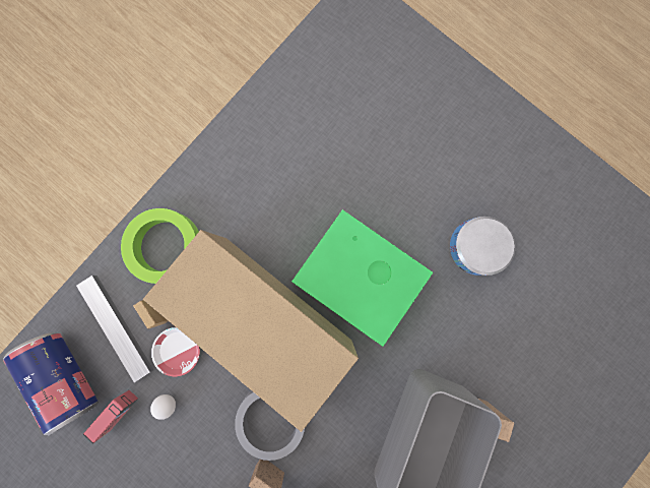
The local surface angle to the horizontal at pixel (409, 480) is 0°.
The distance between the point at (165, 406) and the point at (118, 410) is 60 millimetres.
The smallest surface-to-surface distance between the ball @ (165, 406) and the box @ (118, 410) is 29 millimetres.
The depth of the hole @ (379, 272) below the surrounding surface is 6 millimetres.
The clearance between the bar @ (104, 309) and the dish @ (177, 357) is 11 millimetres.
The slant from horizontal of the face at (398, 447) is 90°.
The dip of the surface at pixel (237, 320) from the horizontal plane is 0°.
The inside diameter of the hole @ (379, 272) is 33 millimetres.
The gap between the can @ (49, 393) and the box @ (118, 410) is 15 millimetres.
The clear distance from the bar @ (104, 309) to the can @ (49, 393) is 50 millimetres.
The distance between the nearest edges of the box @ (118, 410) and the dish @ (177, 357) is 55 millimetres.
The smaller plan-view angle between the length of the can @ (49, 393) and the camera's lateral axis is 58°.
